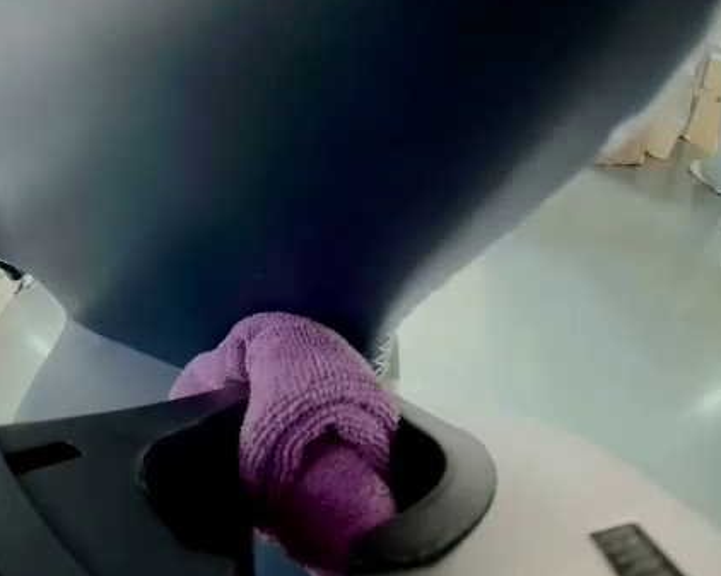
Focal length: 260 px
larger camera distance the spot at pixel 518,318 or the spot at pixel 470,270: the spot at pixel 470,270
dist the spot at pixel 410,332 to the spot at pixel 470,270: 26.6 cm
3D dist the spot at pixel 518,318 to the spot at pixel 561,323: 11.6 cm
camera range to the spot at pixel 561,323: 58.8 cm
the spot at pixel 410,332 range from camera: 64.3 cm
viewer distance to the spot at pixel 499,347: 58.6 cm
